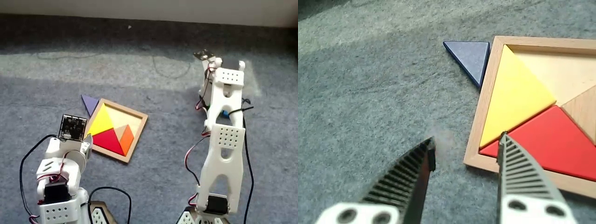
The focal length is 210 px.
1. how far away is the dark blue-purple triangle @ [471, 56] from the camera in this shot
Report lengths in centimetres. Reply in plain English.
About 19.5 centimetres from the camera.
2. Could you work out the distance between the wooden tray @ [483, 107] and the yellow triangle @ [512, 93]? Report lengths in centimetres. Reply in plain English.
My estimate is 2.5 centimetres.
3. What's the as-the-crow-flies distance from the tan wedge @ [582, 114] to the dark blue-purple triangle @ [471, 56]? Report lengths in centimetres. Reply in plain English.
Straight line: 10.2 centimetres.
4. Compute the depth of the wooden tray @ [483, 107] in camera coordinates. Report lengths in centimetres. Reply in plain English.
Its depth is about 17.2 centimetres.
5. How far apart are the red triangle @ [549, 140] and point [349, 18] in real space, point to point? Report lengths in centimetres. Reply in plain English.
Approximately 29.0 centimetres.
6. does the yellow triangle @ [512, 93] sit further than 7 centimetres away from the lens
Yes.
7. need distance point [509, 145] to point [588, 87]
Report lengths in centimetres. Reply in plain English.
About 9.5 centimetres apart.
